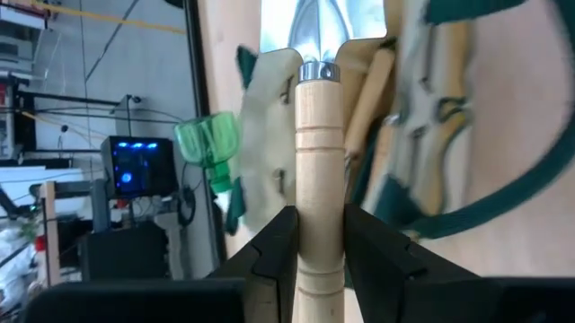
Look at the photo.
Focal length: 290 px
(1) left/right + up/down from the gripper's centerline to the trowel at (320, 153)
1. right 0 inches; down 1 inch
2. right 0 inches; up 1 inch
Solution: 2. right 0 inches; up 1 inch
